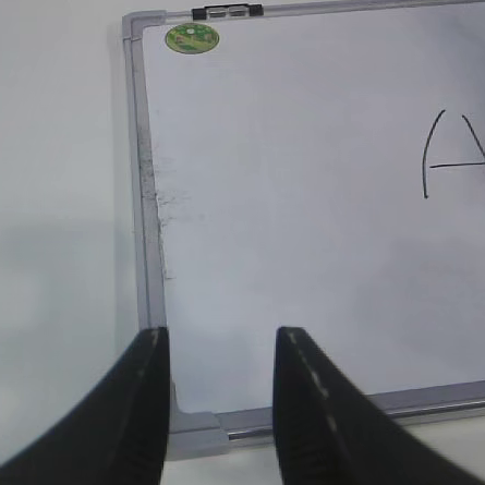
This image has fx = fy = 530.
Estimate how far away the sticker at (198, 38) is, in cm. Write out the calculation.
True size ≈ 5.0 cm
Edge pixels: (166, 38), (218, 38)
Size in pixels = 218 − 166 = 52 px
Depth = focal length × true size / size in pixels = 530 × 5.0 / 52 = 51.0 cm
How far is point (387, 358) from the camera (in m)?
0.315
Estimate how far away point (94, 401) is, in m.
0.086
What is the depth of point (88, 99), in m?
0.464
